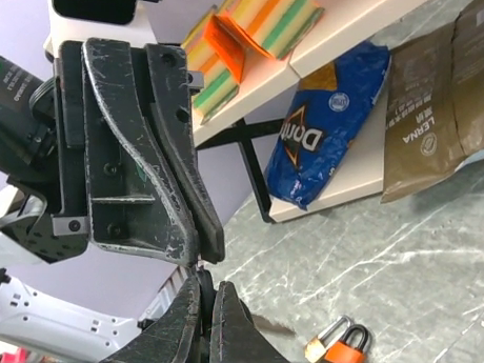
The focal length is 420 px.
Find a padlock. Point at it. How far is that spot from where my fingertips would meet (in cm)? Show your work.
Where the fingertips would meet: pixel (211, 288), depth ≈ 14.9 cm
Padlock: pixel (341, 354), depth ≈ 47.9 cm
Forward = object depth − fingertip depth = 47.9 − 14.9 = 33.0 cm
Right of the fingertips ≈ 13.9 cm
Down from the fingertips ≈ 11.8 cm
Total distance = √(forward² + right² + down²) = √(33.0² + 13.9² + 11.8²) = 37.7 cm
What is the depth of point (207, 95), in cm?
53.8
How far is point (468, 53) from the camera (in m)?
0.472
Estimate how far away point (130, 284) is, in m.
0.911
